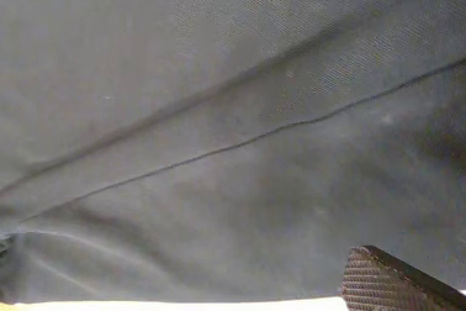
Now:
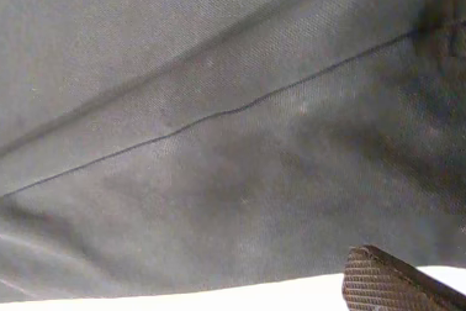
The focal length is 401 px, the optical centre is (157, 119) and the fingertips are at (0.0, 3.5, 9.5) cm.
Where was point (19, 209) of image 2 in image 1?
[88, 213]
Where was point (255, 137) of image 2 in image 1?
[335, 148]
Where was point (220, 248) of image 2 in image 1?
[293, 258]
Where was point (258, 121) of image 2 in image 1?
[338, 132]
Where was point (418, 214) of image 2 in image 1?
out of view
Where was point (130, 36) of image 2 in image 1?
[206, 46]
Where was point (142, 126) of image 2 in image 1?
[216, 134]
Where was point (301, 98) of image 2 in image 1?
[385, 109]
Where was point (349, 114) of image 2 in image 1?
[439, 125]
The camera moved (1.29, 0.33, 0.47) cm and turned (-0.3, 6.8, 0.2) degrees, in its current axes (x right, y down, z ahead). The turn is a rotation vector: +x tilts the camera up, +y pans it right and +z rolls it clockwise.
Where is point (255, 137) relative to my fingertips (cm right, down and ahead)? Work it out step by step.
Same point in image 1: (335, 148)
Lens distortion: small
With the camera's turn undone = (335, 148) rotated by (0.3, -6.8, -0.2) degrees = (281, 144)
Parallax in x = 281 - 255 = 26 px
Pixels from centre = 281 - 157 = 124 px
Depth = (focal length * move right - pixels from centre * move ahead) / parallax = (401 * 1.29 - 124 * 0.47) / 26 = (517.29 - 58.28) / 26 = 459.01 / 26 = 17.7 cm
Right of the camera = (x - centre x) * depth / focal length = (255 - 157) * 17.7 / 401 = 4.3 cm
Down from the camera = (y - centre y) * depth / focal length = (137 - 119) * 17.7 / 401 = 0.8 cm
From the fingertips = (right, down, depth) - fingertips = (4.3, 0.8, 17.7) - (0.0, 3.5, 9.5) = (4.3, -2.7, 8.2) cm
Would closing now pinch that exact spot? no
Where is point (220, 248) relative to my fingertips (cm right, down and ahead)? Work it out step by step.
Same point in image 1: (293, 258)
Lens distortion: small
With the camera's turn undone = (293, 258) rotated by (0.3, -6.8, -0.2) degrees = (242, 251)
Parallax in x = 242 - 220 = 22 px
Pixels from centre = 242 - 157 = 85 px
Depth = (focal length * move right - pixels from centre * move ahead) / parallax = (401 * 1.29 - 85 * 0.47) / 22 = (517.29 - 39.95) / 22 = 477.34 / 22 = 21.7 cm
Right of the camera = (x - centre x) * depth / focal length = (220 - 157) * 21.7 / 401 = 3.4 cm
Down from the camera = (y - centre y) * depth / focal length = (248 - 119) * 21.7 / 401 = 7.0 cm
From the fingertips = (right, down, depth) - fingertips = (3.4, 7.0, 21.7) - (0.0, 3.5, 9.5) = (3.4, 3.5, 12.2) cm
Would closing now pinch that exact spot? no
